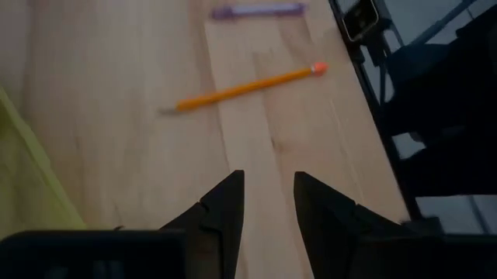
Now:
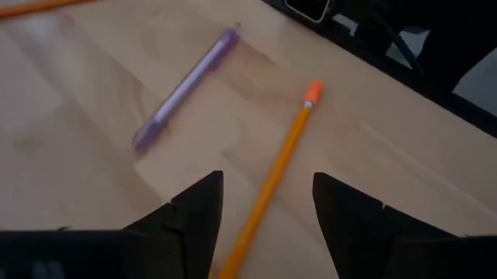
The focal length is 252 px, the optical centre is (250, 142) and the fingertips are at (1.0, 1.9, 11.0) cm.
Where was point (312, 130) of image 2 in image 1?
[304, 82]
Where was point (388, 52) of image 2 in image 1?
[372, 82]
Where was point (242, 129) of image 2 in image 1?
[270, 54]
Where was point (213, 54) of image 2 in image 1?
[284, 8]
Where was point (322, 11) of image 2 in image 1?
[357, 36]
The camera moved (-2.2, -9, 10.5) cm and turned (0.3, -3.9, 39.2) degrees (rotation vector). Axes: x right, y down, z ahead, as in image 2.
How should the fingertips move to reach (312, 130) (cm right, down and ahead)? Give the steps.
In image 1: (304, 82)
Lens distortion: small
Without the rotation = (304, 82) rotated by (-0.3, 3.9, -39.2) degrees = (270, 56)
Parallax in y = 56 − 130 = -74 px
Pixels from centre = 56 − 142 = -86 px
Depth = (focal length × move down − pixels from centre × move ahead) ÷ parallax = (252 × (-9) − (-86) × 10.5) ÷ (-74) = (-2268 − (-903)) ÷ (-74) = -1365 ÷ (-74) = 18.4 cm
Right of the camera = (x − centre x) × depth ÷ focal length = (312 − 250) × 18.4 ÷ 252 = 4.5 cm
Down from the camera = (y − centre y) × depth ÷ focal length = (130 − 142) × 18.4 ÷ 252 = -0.9 cm
From the fingertips = (right, down, depth) − fingertips = (4.5, -0.9, 18.4) − (1.0, 1.9, 11.0) = (3.5, -2.8, 7.4) cm
Between the fingers? no
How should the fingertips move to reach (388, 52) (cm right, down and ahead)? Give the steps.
In image 1: (372, 82)
Lens distortion: small
Without the rotation = (372, 82) rotated by (-0.3, 3.9, -39.2) degrees = (325, 11)
Parallax in x = 325 − 388 = -63 px
Pixels from centre = 325 − 250 = 75 px
Depth = (focal length × move right − pixels from centre × move ahead) ÷ parallax = (252 × (-2.2) − 75 × 10.5) ÷ (-63) = (-554.4 − 787.5) ÷ (-63) = -1341.9 ÷ (-63) = 21.3 cm
Right of the camera ≈ 11.8 cm
Down from the camera ≈ -7.7 cm
From the fingertips = (right, down, depth) − fingertips = (11.8, -7.7, 21.3) − (1.0, 1.9, 11.0) = (10.8, -9.6, 10.3) cm
Between the fingers? no
